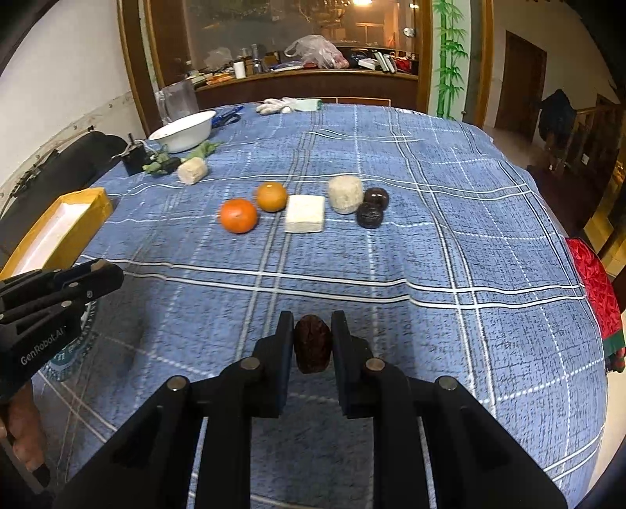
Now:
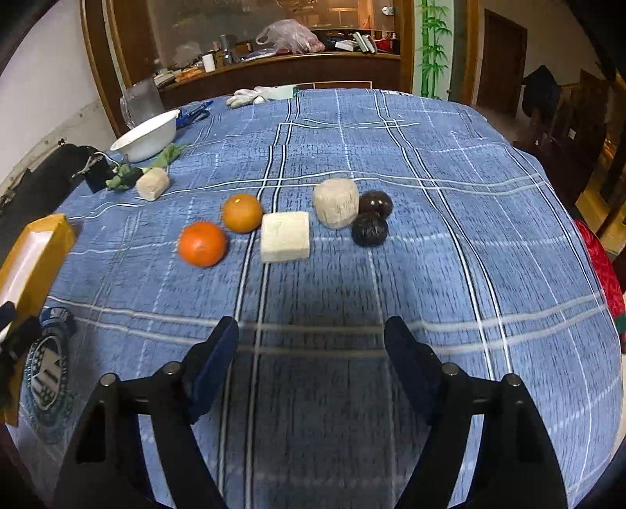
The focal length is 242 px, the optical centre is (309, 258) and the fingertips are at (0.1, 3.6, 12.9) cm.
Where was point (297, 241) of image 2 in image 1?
[314, 217]
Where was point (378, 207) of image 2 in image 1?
[378, 199]
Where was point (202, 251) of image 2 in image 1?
[240, 219]
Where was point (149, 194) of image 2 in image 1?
[189, 178]
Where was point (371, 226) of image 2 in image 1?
[370, 211]
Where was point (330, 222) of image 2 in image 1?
[339, 207]
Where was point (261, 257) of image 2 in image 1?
[284, 229]
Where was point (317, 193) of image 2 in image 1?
[331, 185]
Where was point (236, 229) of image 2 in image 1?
[266, 208]
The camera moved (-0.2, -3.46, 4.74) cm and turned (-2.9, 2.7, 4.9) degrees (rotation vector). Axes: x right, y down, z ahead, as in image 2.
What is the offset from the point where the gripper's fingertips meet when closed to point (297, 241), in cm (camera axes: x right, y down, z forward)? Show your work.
Same point in image 1: (314, 217)
Lens distortion: small
Corrected for the turn = (314, 217) rotated by (2.9, -2.7, -4.9) degrees = (299, 204)
Parallax in y = 204 - 241 = -37 px
Pixels from centre = 204 - 258 = -54 px
Depth = (focal length · move down - pixels from centre · move ahead) / parallax = (242 · (-3.46) - (-54) · 4.74) / (-37) = (-837.32 - (-255.96)) / (-37) = -581.36 / (-37) = 15.7 cm
Right of the camera = (x - centre x) · depth / focal length = (297 - 309) · 15.7 / 242 = -0.8 cm
Down from the camera = (y - centre y) · depth / focal length = (241 - 258) · 15.7 / 242 = -1.1 cm
From the fingertips = (right, down, depth) - fingertips = (-0.8, -1.1, 15.7) - (0.1, 3.6, 12.9) = (-0.9, -4.7, 2.8) cm
Is that point where the fingertips would close? no
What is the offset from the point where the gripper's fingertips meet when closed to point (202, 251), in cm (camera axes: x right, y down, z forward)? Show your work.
Same point in image 1: (240, 219)
Lens distortion: small
Corrected for the turn = (240, 219) rotated by (2.9, -2.7, -4.9) degrees = (223, 212)
Parallax in y = 212 - 251 = -39 px
Pixels from centre = 212 - 258 = -46 px
Depth = (focal length · move down - pixels from centre · move ahead) / parallax = (242 · (-3.46) - (-46) · 4.74) / (-39) = (-837.32 - (-218.04)) / (-39) = -619.28 / (-39) = 15.9 cm
Right of the camera ≈ -7.6 cm
Down from the camera ≈ -0.5 cm
From the fingertips = (right, down, depth) - fingertips = (-7.6, -0.5, 15.9) - (0.1, 3.6, 12.9) = (-7.7, -4.1, 3.0) cm
Is that point where the fingertips would close? no
